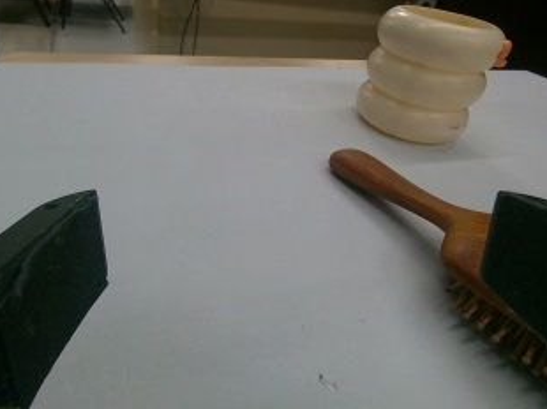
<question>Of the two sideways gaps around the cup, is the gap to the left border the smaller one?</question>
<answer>no</answer>
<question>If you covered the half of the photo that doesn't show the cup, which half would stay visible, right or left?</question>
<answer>right</answer>
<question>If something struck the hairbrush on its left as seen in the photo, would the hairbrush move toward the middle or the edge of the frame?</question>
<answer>the edge</answer>
